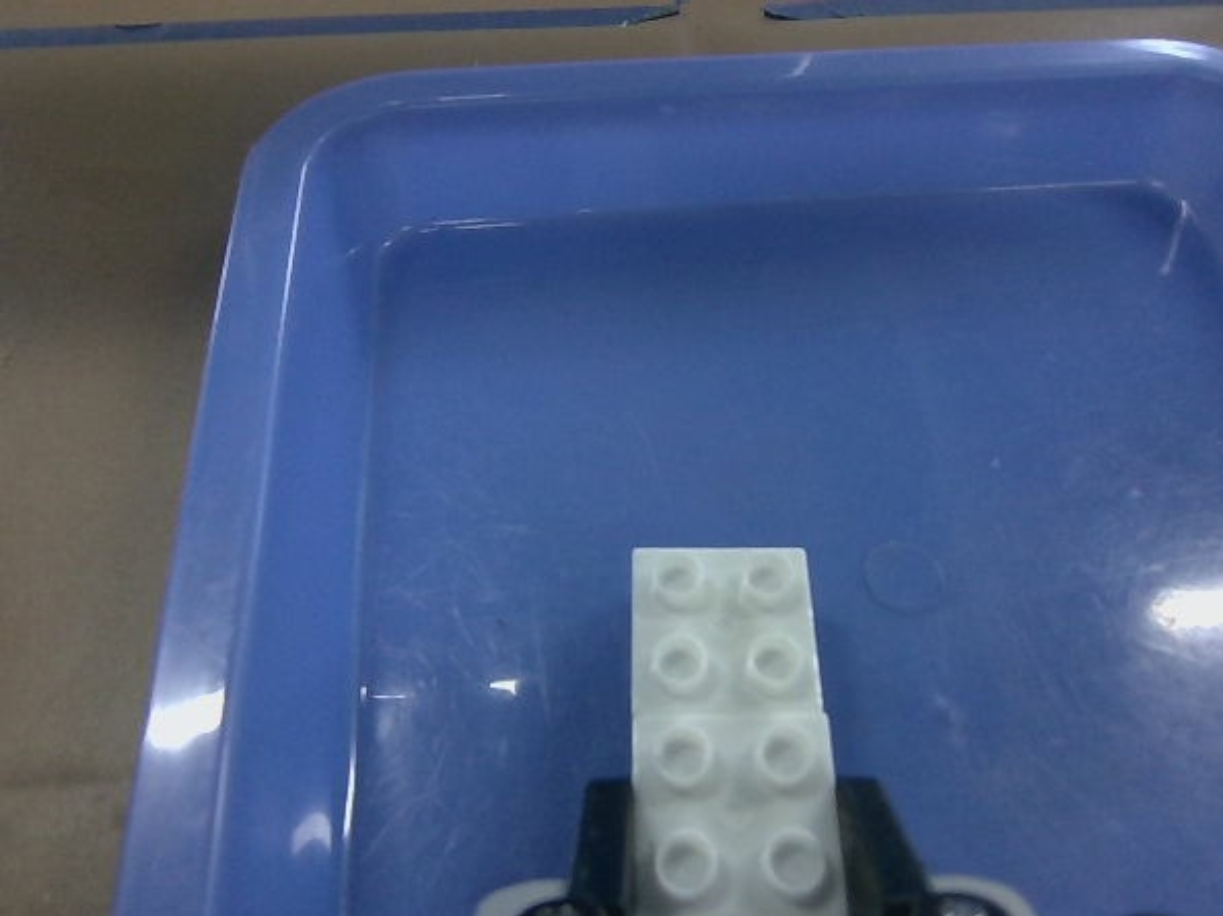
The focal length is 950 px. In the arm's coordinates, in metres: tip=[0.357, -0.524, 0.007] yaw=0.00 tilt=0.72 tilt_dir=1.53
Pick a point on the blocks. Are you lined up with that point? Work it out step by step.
Blocks: pixel (729, 721)
Going straight down, the gripper lands at: (735, 845)
Error right in the picture ≈ -0.001 m
Error up in the picture ≈ 0.015 m
Picture right, in the arm's axes = (cos(yaw), sin(yaw)) = (cos(0.00), sin(0.00)) = (1.000, 0.000)
Picture up, in the arm's axes = (-sin(yaw), cos(yaw)) = (0.000, 1.000)
Move = error right * picture right + error up * picture up = -0.001 * (1.000, 0.000) + 0.015 * (0.000, 1.000) = (-0.001, 0.015) m
Target = tip + move = (0.357, -0.524) + (-0.001, 0.015) = (0.356, -0.509) m
Distance to move = sqrt((-0.001)^2 + 0.015^2) = 0.015 m
Lined up (within 0.02 m)? 0.015 < 0.02, so yes
